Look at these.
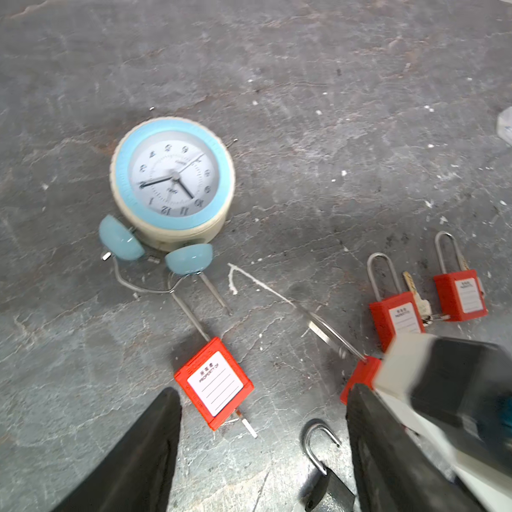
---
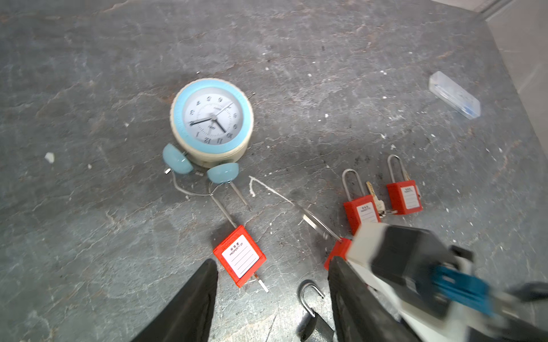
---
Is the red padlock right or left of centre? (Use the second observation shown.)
right
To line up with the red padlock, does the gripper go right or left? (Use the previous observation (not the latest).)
right
